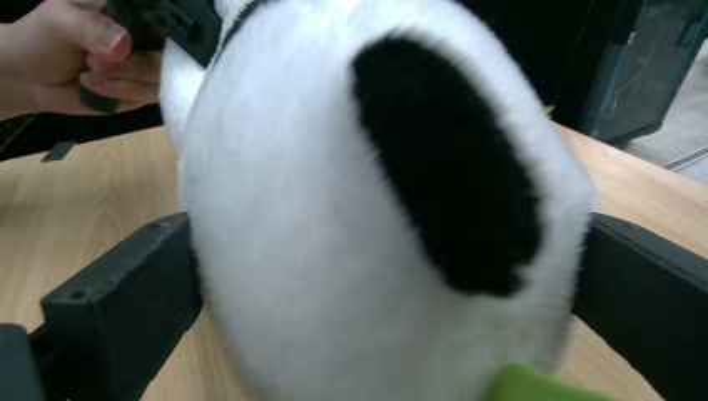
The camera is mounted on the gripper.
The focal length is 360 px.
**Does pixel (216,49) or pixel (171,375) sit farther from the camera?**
pixel (171,375)

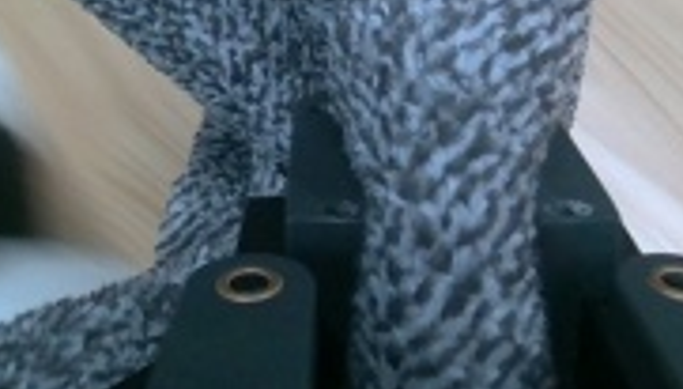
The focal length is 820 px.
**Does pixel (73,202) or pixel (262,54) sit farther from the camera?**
pixel (73,202)

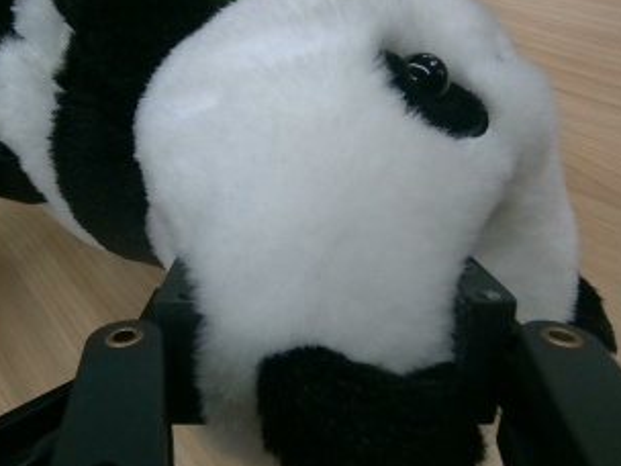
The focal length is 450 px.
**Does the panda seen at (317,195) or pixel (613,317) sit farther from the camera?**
pixel (613,317)

